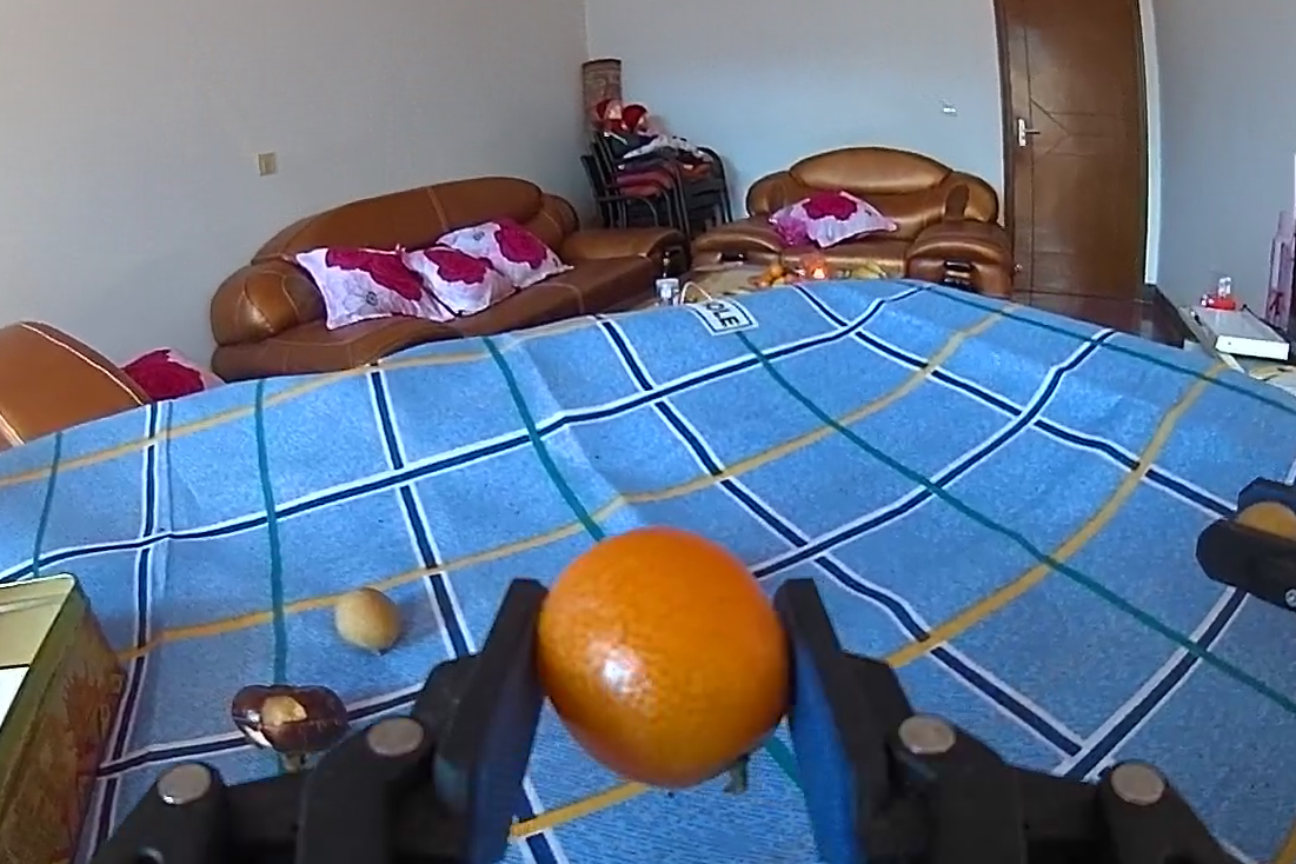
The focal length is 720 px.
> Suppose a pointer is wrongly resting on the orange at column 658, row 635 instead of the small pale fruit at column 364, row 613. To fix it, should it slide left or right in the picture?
Left
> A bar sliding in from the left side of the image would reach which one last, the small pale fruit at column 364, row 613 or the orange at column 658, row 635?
The orange
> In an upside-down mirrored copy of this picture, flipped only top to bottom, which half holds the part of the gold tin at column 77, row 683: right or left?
Left
